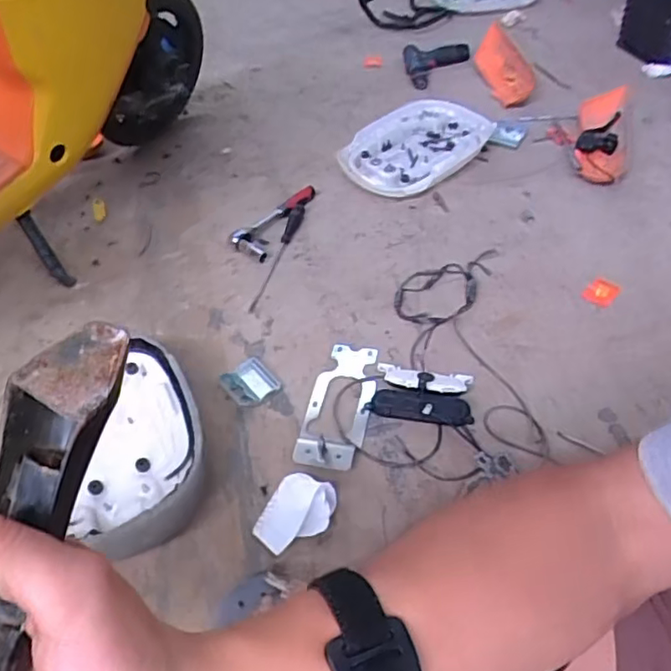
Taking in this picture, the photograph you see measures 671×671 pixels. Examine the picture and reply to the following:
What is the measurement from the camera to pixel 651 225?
49.55 inches

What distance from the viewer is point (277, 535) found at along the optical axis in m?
0.83

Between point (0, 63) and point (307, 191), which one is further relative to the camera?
point (307, 191)

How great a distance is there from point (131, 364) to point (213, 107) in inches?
43.79

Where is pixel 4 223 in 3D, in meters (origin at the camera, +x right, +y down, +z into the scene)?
(-0.659, -0.223, 1.194)

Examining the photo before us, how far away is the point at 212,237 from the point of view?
1.35m

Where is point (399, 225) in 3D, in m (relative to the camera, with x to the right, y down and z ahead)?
(0.141, -0.243, 1.325)

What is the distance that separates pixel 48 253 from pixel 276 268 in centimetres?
45.8

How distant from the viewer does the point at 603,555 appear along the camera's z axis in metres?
0.28

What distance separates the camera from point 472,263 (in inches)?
47.27

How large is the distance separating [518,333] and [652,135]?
73.9 centimetres

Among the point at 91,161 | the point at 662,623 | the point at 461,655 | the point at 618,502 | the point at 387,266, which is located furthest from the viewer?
the point at 91,161

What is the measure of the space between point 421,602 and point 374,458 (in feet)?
2.19

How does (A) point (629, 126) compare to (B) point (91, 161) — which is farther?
(B) point (91, 161)

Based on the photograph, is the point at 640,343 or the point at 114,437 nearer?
the point at 114,437

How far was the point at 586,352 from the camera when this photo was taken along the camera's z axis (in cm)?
103.2

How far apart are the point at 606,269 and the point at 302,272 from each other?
23.70 inches

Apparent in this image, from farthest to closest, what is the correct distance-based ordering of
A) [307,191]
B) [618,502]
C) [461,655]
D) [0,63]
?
[307,191]
[0,63]
[618,502]
[461,655]

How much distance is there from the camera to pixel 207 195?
1466 millimetres

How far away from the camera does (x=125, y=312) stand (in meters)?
1.18

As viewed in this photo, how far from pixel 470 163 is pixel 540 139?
0.20 m

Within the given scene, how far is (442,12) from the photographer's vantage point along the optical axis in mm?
2289

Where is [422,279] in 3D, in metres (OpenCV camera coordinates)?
(0.172, -0.109, 1.178)
